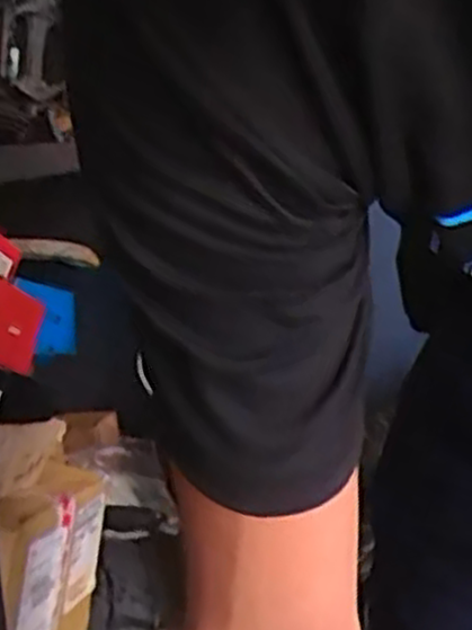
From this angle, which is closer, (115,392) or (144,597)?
(144,597)

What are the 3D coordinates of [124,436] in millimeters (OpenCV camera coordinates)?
(-160, 175, 1264)

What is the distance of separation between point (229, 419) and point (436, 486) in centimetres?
27.4

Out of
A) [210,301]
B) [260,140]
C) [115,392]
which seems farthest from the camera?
[115,392]

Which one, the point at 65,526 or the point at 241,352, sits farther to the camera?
the point at 65,526

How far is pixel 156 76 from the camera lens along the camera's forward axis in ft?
0.815

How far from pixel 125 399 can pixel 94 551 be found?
312 mm

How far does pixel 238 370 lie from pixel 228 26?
106 millimetres

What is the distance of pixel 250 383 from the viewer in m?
0.296

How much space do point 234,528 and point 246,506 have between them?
1.1cm

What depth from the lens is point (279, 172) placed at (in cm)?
25.6

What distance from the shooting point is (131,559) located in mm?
1127

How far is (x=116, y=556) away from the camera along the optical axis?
1103 mm

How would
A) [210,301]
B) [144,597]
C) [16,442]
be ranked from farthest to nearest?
[144,597] > [16,442] > [210,301]

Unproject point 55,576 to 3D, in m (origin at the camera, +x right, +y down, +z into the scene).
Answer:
(-0.185, 0.268, 0.892)

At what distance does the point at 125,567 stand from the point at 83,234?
0.439m

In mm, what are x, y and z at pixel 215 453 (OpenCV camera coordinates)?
(-7, 50, 316)

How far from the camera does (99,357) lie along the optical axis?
125.5 centimetres

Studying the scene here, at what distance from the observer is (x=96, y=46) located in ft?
0.858

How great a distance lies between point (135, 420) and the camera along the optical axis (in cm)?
128.1

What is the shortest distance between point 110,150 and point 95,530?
2.642 ft

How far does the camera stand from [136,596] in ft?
3.625

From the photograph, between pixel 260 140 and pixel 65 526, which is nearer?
pixel 260 140
